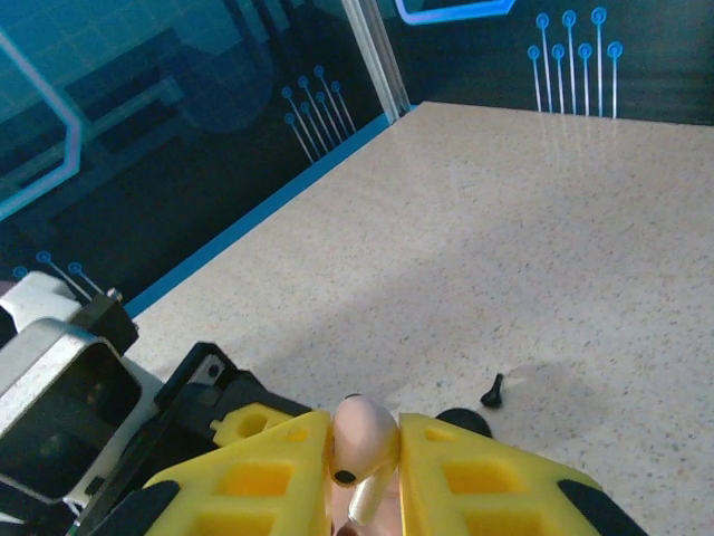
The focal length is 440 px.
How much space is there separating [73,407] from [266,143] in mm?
709

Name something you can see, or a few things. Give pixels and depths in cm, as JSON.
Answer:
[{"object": "tiny black earbud", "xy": [494, 392], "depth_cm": 34.0}, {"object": "pale pink earbud", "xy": [363, 437], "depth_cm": 8.0}]

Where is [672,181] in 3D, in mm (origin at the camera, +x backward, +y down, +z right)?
(-442, -93, 320)

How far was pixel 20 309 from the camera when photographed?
0.146m

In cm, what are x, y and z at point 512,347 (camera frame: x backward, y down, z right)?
(-37.5, 6.5, 13.3)

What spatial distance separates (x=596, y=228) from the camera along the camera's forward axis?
1.432ft

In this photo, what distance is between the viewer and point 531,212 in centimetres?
49.0

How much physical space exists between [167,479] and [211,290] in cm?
59.9

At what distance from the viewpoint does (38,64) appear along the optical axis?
22.30 inches

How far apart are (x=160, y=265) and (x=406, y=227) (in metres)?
0.443

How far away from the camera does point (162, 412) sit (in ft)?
0.604

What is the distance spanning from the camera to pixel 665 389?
0.304m

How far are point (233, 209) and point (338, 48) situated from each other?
0.351m

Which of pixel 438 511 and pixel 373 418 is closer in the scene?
pixel 438 511

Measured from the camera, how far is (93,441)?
5.44 inches

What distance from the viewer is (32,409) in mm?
116

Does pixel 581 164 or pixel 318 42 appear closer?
pixel 581 164
